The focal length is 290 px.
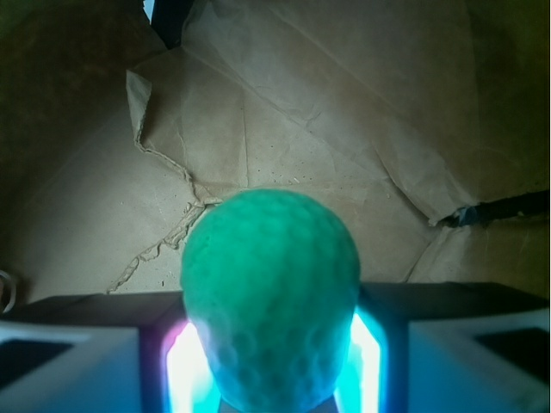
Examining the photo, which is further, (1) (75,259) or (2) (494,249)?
(1) (75,259)

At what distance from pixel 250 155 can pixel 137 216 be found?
61mm

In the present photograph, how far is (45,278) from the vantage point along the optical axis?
0.416 feet

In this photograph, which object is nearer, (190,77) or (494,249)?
(494,249)

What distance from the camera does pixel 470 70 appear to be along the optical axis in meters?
0.074

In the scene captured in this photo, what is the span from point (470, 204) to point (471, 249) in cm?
1.6

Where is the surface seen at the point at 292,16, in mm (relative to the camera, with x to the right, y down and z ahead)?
(13, -79, 112)

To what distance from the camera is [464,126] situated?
0.087 metres

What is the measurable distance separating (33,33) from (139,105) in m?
0.052

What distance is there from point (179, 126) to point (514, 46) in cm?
12.4

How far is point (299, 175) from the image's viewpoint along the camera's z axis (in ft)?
0.433

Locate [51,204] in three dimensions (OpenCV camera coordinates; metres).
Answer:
(-0.104, -0.003, 0.135)

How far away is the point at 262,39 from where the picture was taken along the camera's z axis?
0.126 m

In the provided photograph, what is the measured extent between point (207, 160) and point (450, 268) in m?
0.109

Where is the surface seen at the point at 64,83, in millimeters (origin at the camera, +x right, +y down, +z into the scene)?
(-94, -61, 128)

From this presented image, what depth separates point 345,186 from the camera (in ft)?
0.419

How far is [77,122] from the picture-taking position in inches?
5.43

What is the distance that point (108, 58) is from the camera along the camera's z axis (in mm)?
136

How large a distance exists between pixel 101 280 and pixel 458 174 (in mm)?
152

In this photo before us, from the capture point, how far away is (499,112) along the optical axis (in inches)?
2.89
